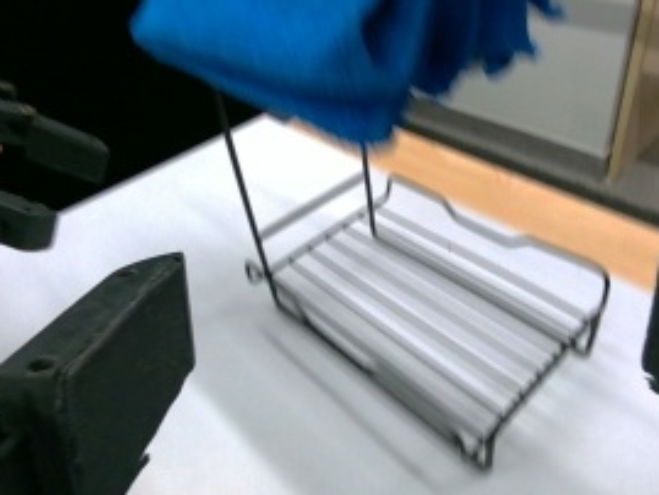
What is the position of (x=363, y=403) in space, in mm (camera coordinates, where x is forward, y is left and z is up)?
(335, -22, -98)

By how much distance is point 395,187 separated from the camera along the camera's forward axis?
0.511m

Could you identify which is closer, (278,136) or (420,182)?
(420,182)

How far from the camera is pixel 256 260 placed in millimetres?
457

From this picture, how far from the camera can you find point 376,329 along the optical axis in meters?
0.378

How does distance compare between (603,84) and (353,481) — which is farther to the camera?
(603,84)

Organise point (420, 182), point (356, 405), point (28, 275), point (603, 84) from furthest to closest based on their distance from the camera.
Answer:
point (603, 84) > point (420, 182) > point (28, 275) > point (356, 405)

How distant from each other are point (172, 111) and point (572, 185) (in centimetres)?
116.3

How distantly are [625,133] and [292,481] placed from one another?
1.422m

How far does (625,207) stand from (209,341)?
1.333 meters

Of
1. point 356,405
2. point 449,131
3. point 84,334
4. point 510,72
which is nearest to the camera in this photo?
point 84,334

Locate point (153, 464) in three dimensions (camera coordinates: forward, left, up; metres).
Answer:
(0.325, 0.104, -0.128)

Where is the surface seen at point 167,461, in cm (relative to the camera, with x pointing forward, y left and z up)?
(32.5, 9.5, -12.7)

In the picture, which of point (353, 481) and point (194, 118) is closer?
point (353, 481)

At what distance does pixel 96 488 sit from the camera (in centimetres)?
6.7

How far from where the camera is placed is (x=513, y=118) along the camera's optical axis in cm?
159.4

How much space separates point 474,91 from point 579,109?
1.154 ft

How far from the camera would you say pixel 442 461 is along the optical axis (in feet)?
0.974

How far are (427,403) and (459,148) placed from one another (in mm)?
1512

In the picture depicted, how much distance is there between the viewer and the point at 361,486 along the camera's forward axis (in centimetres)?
29.4

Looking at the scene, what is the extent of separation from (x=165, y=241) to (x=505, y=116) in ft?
4.497

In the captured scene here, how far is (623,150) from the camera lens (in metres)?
1.425

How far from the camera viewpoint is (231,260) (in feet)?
1.515
